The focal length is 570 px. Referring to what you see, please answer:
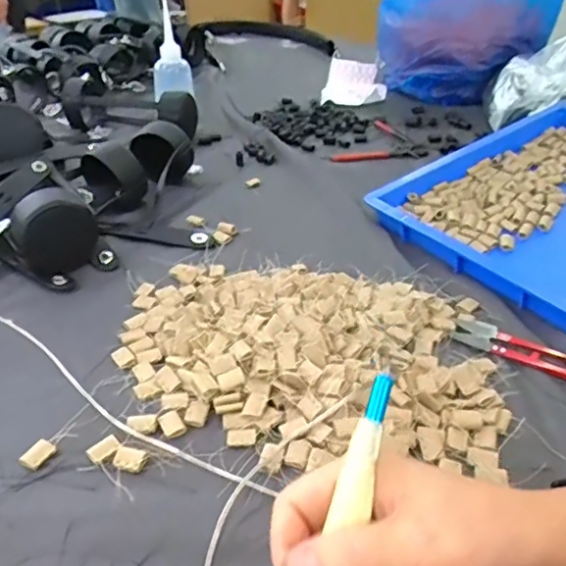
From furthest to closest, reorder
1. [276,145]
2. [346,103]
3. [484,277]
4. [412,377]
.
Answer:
[346,103]
[276,145]
[484,277]
[412,377]

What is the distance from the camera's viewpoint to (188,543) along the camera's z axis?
332 mm

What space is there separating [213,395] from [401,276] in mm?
229

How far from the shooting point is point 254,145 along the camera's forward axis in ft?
2.75

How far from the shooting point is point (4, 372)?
0.45m

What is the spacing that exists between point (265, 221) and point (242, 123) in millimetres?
296

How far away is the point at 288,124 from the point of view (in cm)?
90.1

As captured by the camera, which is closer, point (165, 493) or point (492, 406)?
point (165, 493)

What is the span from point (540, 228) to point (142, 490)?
471 mm

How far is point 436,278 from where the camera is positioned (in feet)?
1.78

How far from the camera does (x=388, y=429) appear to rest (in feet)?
1.27

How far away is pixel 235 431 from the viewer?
0.40m

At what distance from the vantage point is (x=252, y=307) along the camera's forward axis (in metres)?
0.48

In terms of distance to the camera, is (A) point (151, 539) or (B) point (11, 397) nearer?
(A) point (151, 539)

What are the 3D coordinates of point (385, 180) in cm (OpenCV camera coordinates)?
(13.5, -13.5, 74.2)

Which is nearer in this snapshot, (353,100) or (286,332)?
(286,332)

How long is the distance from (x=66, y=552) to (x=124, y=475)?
0.185ft

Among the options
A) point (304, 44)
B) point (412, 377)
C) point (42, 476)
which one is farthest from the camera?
point (304, 44)

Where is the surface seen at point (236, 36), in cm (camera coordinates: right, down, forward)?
(-10.6, -56.7, 132.1)

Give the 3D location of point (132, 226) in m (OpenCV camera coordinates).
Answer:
(-0.169, -0.064, 0.647)

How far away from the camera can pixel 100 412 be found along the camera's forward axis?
0.42 m

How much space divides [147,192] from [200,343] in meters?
0.30

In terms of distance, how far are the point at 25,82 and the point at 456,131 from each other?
2.470 feet
